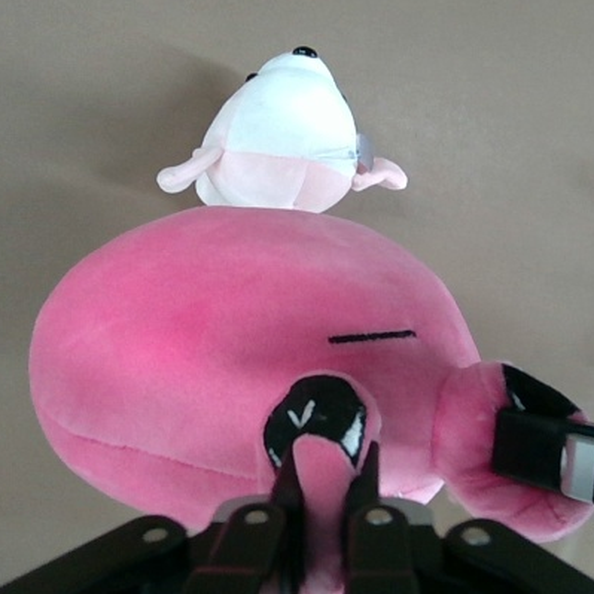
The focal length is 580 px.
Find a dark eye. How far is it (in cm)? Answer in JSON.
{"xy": [320, 420], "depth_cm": 14.8}
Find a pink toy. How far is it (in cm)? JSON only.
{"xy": [216, 334], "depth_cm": 18.6}
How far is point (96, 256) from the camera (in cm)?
20.0
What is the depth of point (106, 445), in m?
0.182
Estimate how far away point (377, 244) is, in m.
0.211
